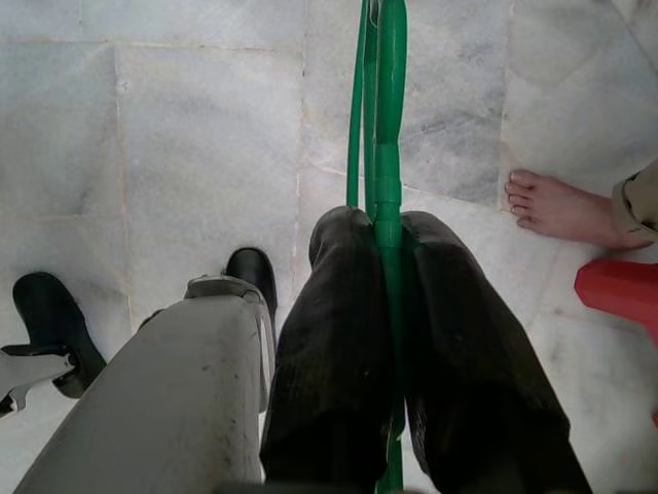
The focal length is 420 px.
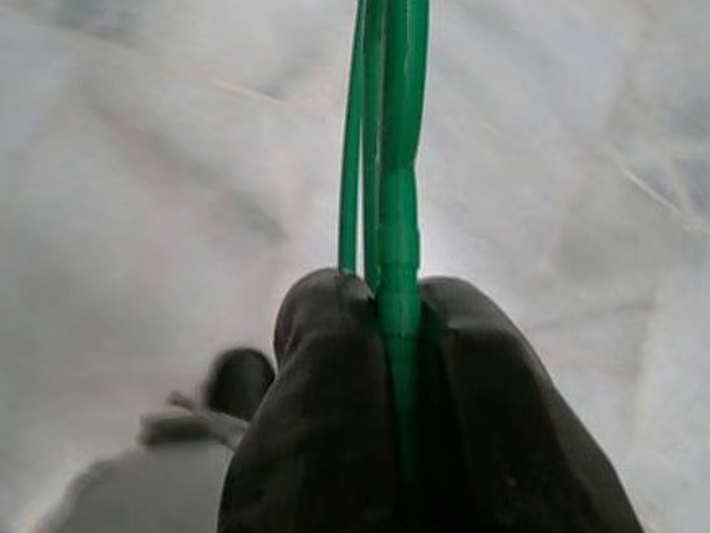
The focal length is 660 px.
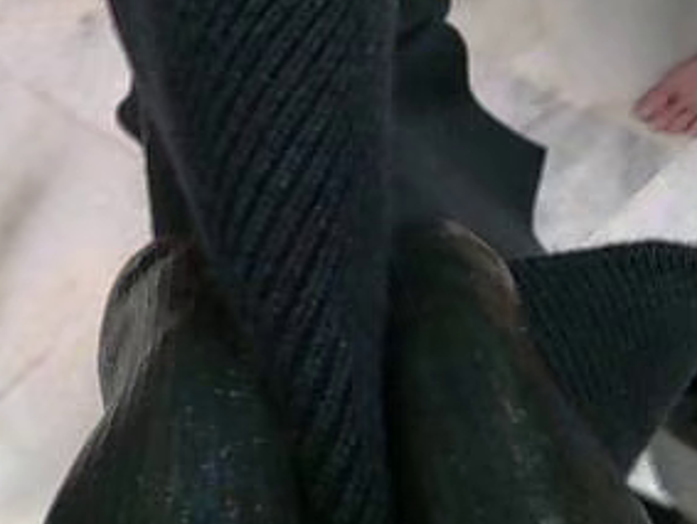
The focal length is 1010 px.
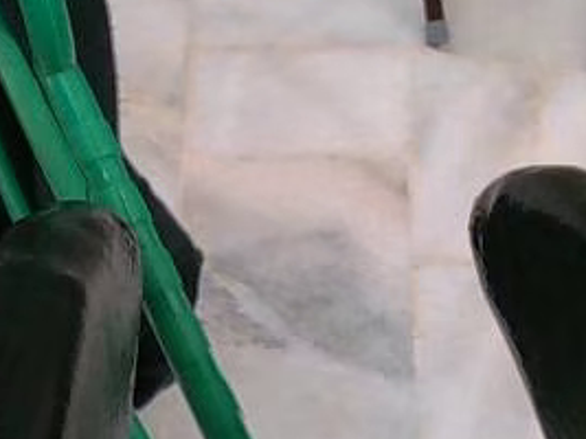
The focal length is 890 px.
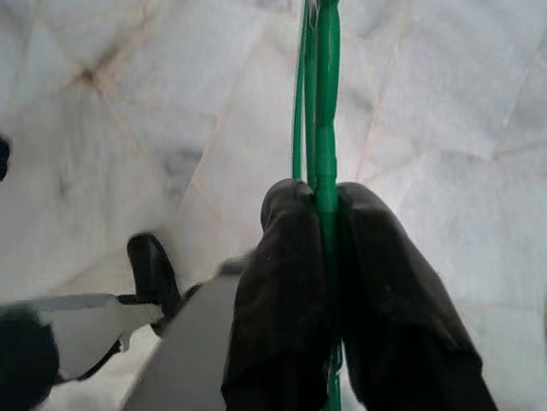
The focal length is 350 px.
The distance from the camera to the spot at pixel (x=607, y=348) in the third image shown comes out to 10.5 centimetres.
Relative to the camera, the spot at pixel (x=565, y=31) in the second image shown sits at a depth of 67.8 centimetres.
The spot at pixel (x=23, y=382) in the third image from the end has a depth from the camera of 91.8 centimetres.
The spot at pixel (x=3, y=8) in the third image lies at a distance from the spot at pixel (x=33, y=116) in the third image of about 17.9 centimetres.
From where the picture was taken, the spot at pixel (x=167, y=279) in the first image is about 61.3 centimetres away.
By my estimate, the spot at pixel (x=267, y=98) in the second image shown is 63.0 centimetres from the camera.
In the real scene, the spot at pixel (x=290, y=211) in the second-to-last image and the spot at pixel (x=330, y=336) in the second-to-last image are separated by 14.1 centimetres, point to point.
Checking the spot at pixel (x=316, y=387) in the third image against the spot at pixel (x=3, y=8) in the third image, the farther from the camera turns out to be the spot at pixel (x=3, y=8) in the third image.
